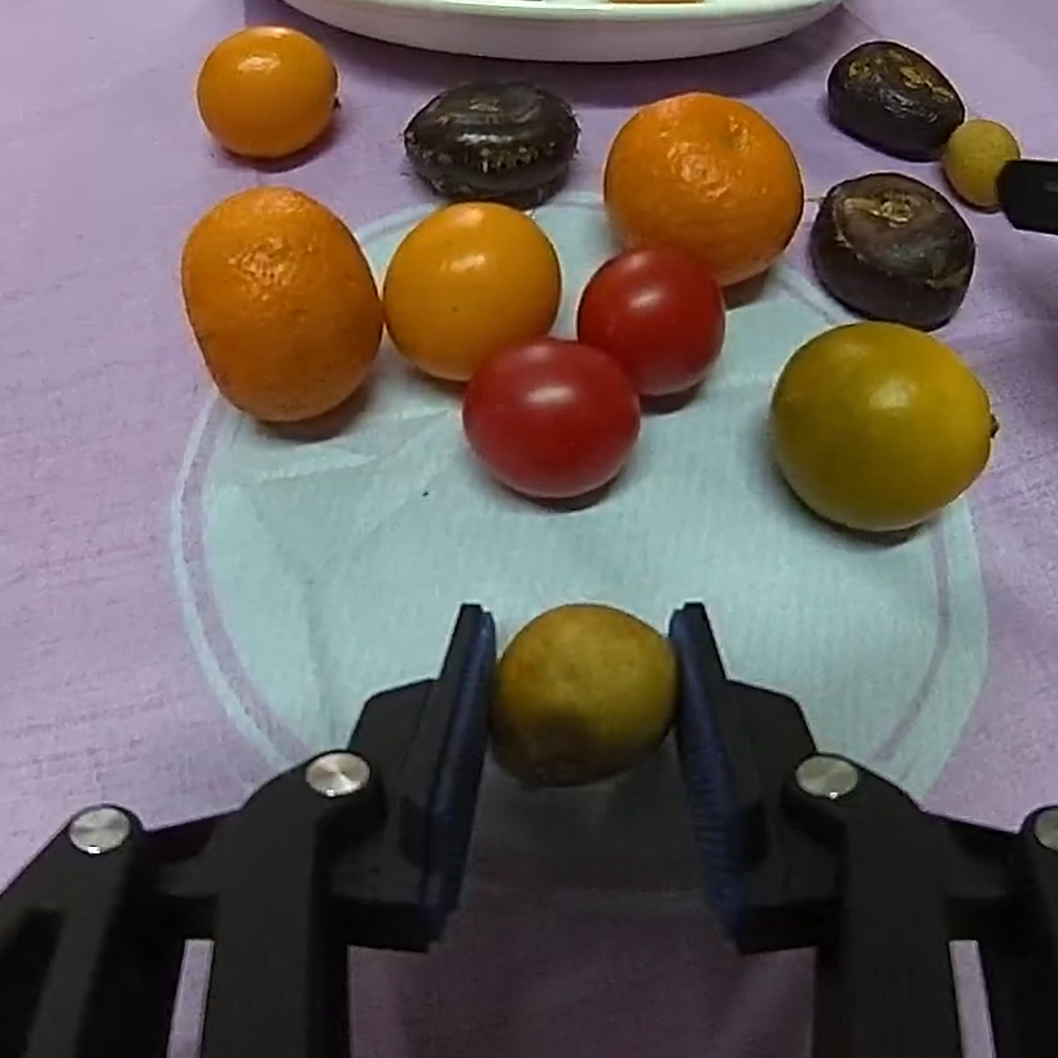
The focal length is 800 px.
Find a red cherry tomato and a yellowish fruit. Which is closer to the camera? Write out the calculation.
Red cherry tomato: pixel (552, 416), depth ≈ 13.2 cm
Yellowish fruit: pixel (588, 685), depth ≈ 10.0 cm
Compare the depths: 10.0 < 13.2
Closer: yellowish fruit
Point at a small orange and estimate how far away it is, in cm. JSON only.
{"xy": [279, 288], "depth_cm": 12.6}
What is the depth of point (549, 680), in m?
0.10
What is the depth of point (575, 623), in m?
0.11
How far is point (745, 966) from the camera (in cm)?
9.8
